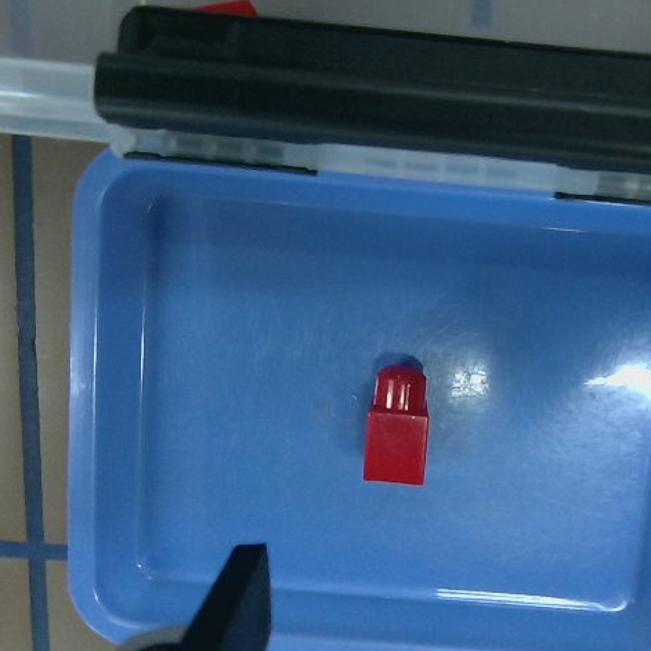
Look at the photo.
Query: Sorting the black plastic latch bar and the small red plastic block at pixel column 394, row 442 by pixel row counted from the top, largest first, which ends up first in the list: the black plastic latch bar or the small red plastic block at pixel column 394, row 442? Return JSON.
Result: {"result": "the small red plastic block"}
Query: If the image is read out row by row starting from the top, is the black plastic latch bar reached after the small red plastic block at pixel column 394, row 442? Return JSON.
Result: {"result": "no"}
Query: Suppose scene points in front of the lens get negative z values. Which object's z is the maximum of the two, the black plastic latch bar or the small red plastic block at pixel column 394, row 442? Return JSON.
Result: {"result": "the black plastic latch bar"}
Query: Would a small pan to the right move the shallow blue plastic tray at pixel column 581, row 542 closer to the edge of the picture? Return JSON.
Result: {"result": "no"}
